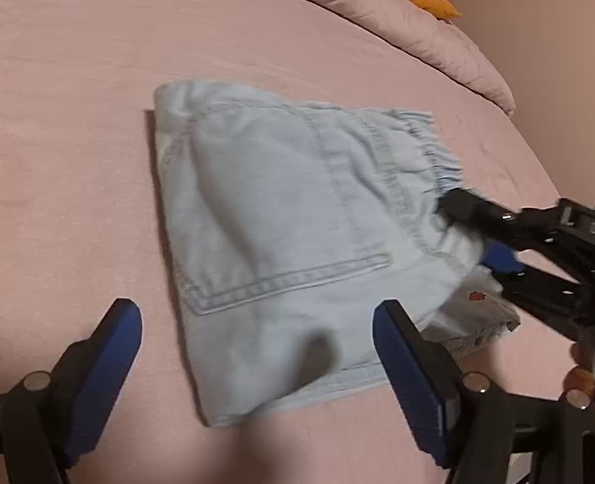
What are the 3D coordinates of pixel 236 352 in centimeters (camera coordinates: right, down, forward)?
(-2.3, 4.4, 14.6)

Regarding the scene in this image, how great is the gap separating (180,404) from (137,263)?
69 mm

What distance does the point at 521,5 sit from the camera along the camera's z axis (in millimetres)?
1108

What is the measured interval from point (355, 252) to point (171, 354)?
92mm

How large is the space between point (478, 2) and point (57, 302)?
1793mm

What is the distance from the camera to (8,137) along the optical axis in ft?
0.512

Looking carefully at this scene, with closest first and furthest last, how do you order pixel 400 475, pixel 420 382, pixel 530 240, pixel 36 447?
1. pixel 36 447
2. pixel 420 382
3. pixel 530 240
4. pixel 400 475

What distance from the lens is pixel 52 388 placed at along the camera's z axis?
66 millimetres

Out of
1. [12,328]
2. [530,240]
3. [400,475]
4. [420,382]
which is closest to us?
[420,382]

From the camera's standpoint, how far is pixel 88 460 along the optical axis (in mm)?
112

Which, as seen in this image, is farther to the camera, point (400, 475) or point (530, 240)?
point (400, 475)

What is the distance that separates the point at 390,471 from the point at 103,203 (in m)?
0.210

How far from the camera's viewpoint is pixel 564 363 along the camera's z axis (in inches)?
13.76

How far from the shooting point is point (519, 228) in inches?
6.20

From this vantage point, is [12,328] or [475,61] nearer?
[12,328]

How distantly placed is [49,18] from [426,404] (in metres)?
0.342

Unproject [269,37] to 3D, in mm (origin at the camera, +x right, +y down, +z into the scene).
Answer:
(-28, -227, 378)

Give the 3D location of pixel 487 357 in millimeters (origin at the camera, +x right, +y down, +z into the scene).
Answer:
(158, 98, 276)

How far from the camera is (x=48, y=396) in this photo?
0.063 meters

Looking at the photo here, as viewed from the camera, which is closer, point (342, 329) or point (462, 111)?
point (342, 329)

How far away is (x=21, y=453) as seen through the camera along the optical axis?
0.153 feet

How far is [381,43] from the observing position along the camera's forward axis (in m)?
0.596

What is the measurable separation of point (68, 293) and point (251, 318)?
8.1 centimetres
